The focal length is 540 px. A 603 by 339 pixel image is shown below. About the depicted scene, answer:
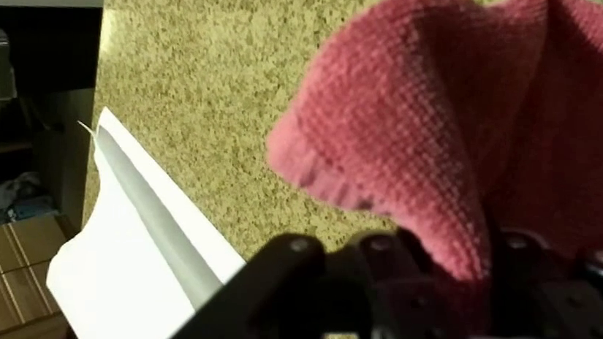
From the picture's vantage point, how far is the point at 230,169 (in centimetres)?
40.1

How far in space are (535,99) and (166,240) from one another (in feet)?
1.126

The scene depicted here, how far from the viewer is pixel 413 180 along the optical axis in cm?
12.7

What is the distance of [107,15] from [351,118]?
1.476ft

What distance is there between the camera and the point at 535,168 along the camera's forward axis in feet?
0.616

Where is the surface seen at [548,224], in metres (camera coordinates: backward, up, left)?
(-0.188, -0.020, -0.090)

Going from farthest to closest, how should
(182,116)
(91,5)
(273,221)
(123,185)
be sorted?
(91,5)
(123,185)
(182,116)
(273,221)

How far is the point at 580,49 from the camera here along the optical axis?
173 millimetres

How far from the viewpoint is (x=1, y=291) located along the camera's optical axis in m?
3.201

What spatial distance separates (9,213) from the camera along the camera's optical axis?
3.777m

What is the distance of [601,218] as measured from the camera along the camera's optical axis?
0.587 ft

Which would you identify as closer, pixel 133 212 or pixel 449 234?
pixel 449 234

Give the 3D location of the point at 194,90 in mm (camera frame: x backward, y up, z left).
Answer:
(-419, 60, 81)

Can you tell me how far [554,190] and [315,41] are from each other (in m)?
0.166

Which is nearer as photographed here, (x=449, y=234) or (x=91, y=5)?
(x=449, y=234)

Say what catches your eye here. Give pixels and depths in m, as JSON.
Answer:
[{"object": "cloth", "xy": [387, 92], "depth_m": 0.130}]

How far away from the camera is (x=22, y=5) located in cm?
180.7

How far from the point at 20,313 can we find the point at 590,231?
3508 mm
